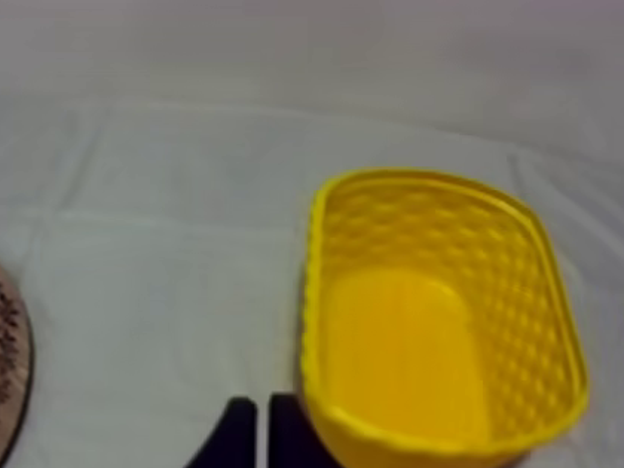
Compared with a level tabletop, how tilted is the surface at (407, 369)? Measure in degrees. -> approximately 0°
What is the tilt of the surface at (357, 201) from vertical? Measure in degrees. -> approximately 4°
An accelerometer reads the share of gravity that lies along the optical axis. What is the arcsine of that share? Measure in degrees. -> approximately 48°
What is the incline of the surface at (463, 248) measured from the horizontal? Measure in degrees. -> approximately 78°
